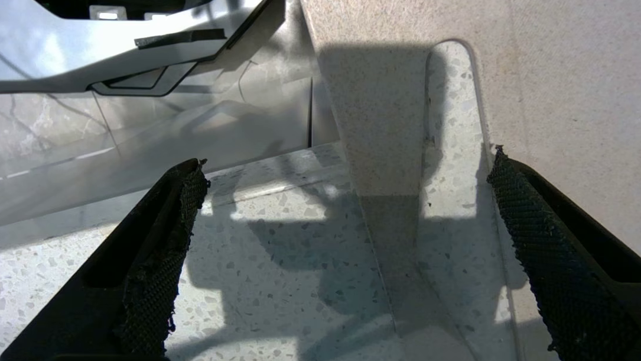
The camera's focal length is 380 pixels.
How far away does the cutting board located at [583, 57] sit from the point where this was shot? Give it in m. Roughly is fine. 0.12 m
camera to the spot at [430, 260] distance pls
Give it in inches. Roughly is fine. 6 in
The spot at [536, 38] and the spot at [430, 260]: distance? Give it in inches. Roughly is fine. 3 in
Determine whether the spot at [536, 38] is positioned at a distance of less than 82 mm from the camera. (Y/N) N
